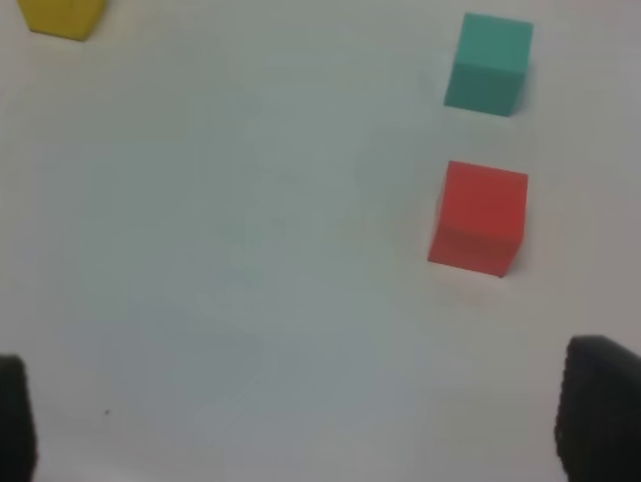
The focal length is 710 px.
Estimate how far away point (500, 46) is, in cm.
41.4
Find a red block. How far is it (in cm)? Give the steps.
Pixel: (481, 219)
Edge pixels: (470, 269), (492, 168)
Size in the image = √((492 − 470)² + (269 − 168)²) = 103 px
Physical size ≈ 5.2 cm
Depth = focal length × physical size ÷ size in the image = 710 × 5.2 ÷ 103 = 35.8 cm
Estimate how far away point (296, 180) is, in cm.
40.7
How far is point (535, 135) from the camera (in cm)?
42.0
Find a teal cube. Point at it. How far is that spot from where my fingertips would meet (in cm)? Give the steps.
Where the fingertips would meet: at (287, 386), depth ≈ 12.0 cm
Teal cube: at (487, 81), depth ≈ 41.3 cm
Forward = object depth − fingertip depth = 41.3 − 12.0 = 29.3 cm
Right of the fingertips ≈ 12.6 cm
Down from the fingertips ≈ -10.1 cm
Straight-line distance = √(forward² + right² + down²) = √(29.3² + 12.6² + (-10.1)²) = 33.5 cm
